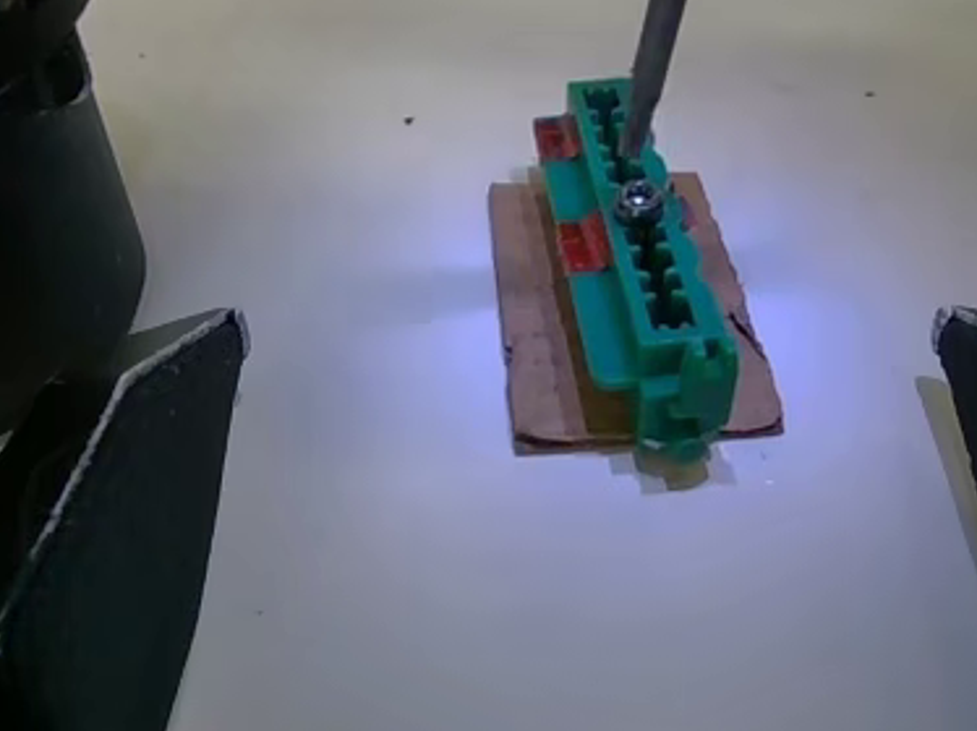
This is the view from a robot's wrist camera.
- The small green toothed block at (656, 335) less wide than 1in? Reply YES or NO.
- YES.
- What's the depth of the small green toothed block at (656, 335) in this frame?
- 9.5cm.
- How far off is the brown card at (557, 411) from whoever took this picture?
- 10.6cm.
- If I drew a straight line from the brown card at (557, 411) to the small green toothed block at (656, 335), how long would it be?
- 1.6cm.
